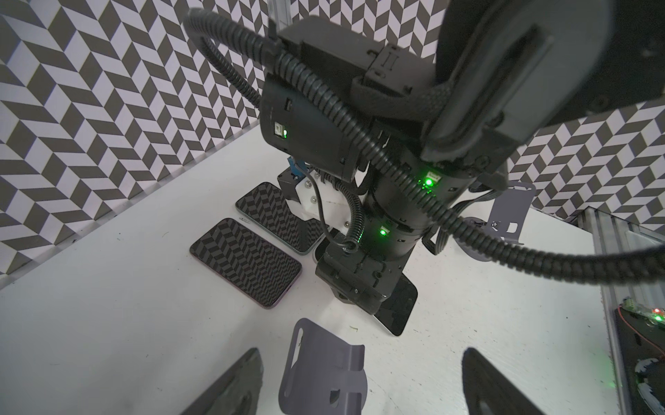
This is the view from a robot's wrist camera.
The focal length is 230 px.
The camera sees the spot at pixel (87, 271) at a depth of twelve inches.
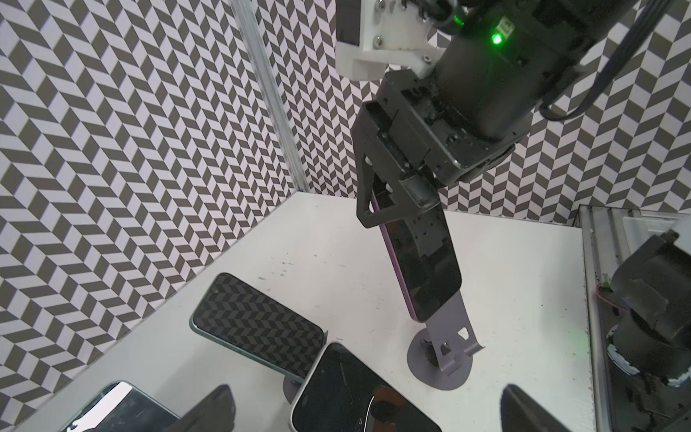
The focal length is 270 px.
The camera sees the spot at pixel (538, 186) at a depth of twenty-one inches.
